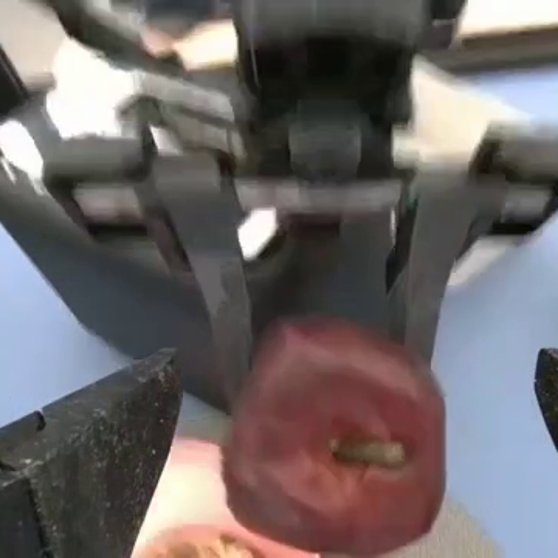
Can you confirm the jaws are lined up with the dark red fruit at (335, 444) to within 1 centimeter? no
